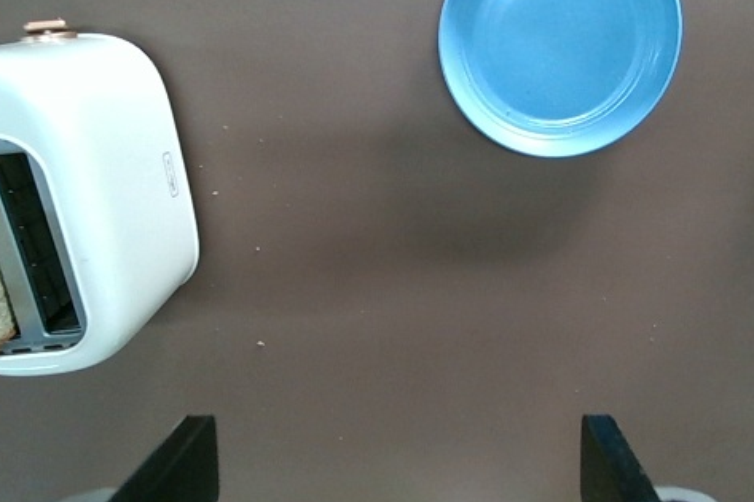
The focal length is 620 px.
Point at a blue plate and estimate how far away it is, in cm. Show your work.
Location: (560, 27)
Edges: (439, 32), (681, 32)
Size in pixels = 681 − 439 = 242 px
Actual size ≈ 19.7 cm
Depth = focal length × actual size ÷ size in pixels = 620 × 19.7 ÷ 242 = 50.5 cm
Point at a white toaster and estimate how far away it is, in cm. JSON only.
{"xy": [54, 120], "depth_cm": 38.0}
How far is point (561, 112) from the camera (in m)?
0.537
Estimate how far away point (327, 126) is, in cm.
54.5
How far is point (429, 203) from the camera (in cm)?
56.9
